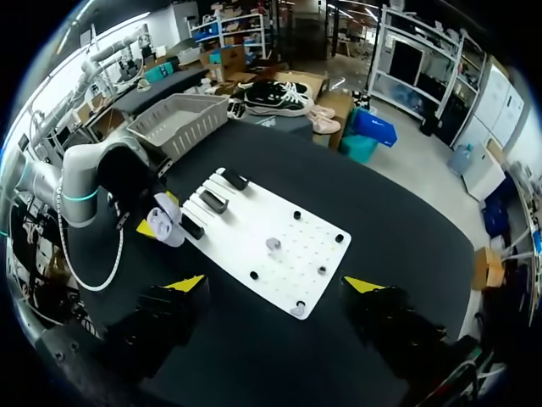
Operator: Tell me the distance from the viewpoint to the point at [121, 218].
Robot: about 18.4 cm
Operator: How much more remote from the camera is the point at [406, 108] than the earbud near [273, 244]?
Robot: about 160.9 cm
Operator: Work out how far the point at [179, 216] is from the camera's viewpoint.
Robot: about 15.9 cm
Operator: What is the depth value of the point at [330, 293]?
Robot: about 24.1 cm
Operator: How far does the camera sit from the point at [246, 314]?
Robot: about 23.2 cm
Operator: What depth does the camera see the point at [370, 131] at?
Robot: about 104.4 cm
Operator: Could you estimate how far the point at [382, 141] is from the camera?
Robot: about 106.9 cm
